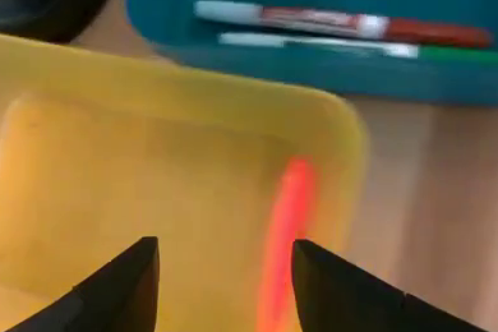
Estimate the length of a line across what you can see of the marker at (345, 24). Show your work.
Real size ≈ 14.0 cm
Edges: (194, 7), (492, 41)
Size in pixels = √((492 − 194)² + (41 − 7)²) = 300 px
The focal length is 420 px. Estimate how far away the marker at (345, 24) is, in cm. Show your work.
Depth = focal length × real size ÷ size in pixels = 420 × 14.0 ÷ 300 = 19.6 cm
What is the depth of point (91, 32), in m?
0.224
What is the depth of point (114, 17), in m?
0.222
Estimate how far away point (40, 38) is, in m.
0.208
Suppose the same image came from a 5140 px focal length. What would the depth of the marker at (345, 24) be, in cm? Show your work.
Depth = focal length × real size ÷ size in pixels = 5140 × 14.0 ÷ 300 = 239.9 cm
